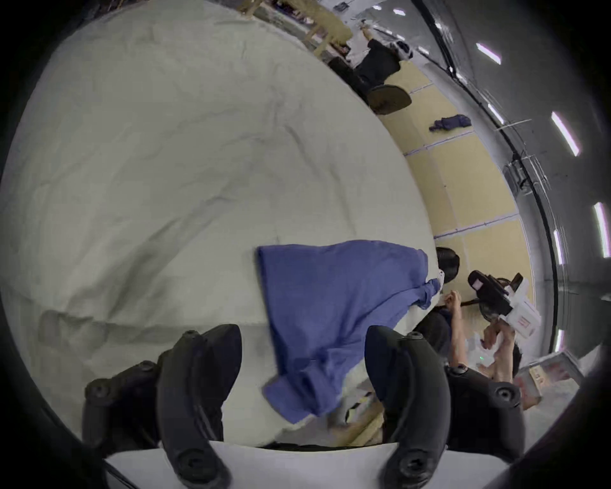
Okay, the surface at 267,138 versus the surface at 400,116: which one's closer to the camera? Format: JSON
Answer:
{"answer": "surface at 267,138"}
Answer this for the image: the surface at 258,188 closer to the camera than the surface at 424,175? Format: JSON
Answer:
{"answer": true}
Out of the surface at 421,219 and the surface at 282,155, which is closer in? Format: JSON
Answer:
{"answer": "surface at 282,155"}
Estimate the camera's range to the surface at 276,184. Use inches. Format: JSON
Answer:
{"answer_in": 7.4}
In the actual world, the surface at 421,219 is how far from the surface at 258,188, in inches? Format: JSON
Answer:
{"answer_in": 37.7}
